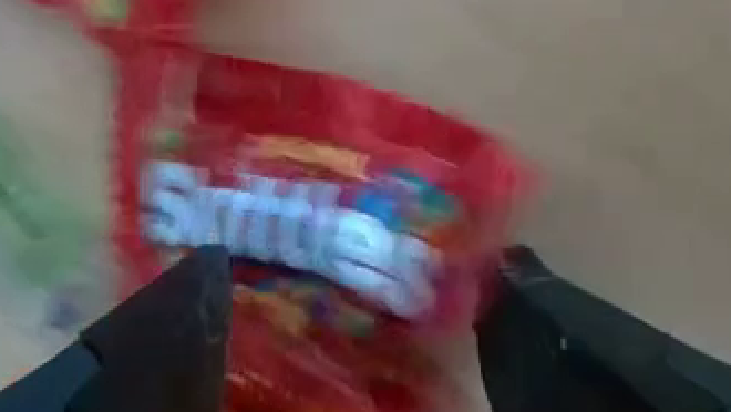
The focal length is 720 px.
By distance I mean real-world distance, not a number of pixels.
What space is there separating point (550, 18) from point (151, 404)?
0.065 m

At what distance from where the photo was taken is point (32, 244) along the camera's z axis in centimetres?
14.5

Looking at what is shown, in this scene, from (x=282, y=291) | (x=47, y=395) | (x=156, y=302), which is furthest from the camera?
(x=282, y=291)

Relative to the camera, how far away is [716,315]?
9.6 centimetres

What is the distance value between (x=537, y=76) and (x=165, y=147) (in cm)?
5.8

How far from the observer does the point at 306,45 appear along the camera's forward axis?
107 millimetres

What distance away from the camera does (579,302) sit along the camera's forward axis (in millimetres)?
86

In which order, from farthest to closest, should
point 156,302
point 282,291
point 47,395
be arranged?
point 282,291 > point 156,302 > point 47,395

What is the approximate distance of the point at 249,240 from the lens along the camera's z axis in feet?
0.349

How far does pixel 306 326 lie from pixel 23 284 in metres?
0.078

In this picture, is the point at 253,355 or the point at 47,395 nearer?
the point at 47,395

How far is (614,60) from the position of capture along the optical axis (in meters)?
0.091

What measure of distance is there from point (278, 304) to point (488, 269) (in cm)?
3.1

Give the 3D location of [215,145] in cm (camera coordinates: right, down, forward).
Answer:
(-2.3, -0.9, 11.0)

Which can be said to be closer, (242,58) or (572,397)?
(572,397)

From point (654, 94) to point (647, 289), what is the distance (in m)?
0.026

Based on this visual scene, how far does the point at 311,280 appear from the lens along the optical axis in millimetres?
105

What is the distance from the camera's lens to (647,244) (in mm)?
96

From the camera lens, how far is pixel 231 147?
0.109m

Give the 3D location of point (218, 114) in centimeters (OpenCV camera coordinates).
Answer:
(-2.3, -1.4, 11.1)

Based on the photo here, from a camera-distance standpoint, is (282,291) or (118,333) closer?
(118,333)

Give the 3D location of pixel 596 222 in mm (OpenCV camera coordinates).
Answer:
(30, 2, 98)

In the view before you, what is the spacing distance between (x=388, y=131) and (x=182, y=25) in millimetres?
37
